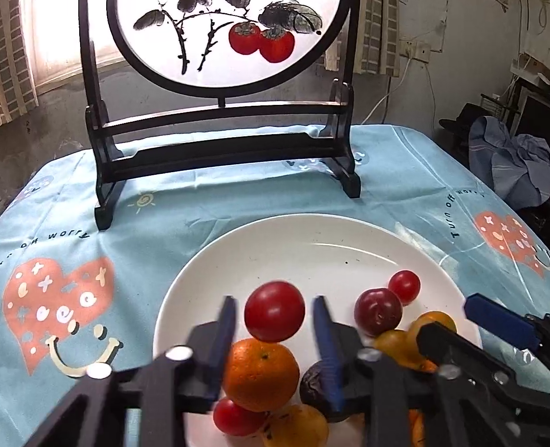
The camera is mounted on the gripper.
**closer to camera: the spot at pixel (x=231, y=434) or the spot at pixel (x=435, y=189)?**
The spot at pixel (x=231, y=434).

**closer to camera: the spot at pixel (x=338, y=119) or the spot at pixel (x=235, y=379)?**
The spot at pixel (x=235, y=379).

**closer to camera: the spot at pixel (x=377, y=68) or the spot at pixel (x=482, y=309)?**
The spot at pixel (x=482, y=309).

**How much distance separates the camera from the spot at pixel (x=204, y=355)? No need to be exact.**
Estimated at 0.08 m.

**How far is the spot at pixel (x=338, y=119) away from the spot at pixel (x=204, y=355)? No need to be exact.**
Roughly 0.37 m.

